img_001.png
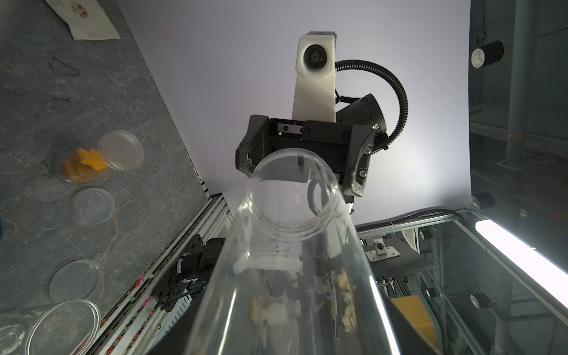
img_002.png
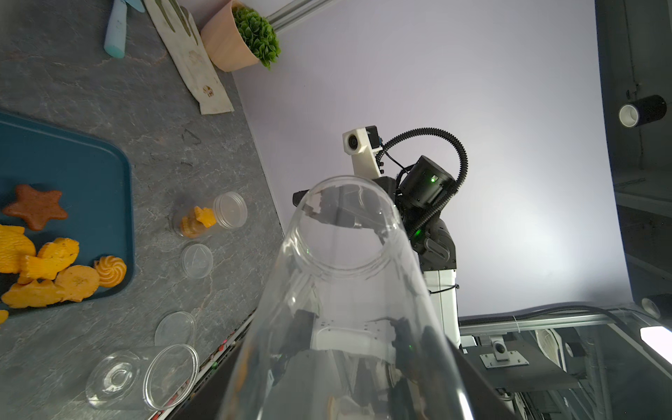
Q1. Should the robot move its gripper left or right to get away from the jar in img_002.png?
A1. right

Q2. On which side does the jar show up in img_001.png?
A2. left

